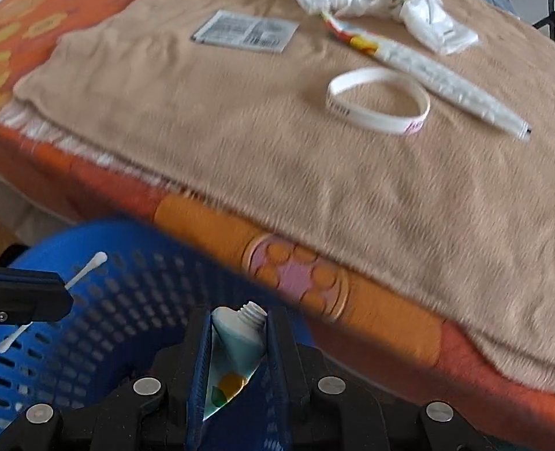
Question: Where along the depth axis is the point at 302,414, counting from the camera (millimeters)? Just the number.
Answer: 71

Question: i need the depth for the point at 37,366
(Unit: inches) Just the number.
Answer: 9.6

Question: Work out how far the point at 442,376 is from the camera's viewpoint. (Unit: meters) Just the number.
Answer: 0.149

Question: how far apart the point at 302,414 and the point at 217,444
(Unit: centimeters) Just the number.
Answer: 35.6

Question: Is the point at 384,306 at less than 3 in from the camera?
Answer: nope

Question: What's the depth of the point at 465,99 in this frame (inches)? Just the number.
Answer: 8.8

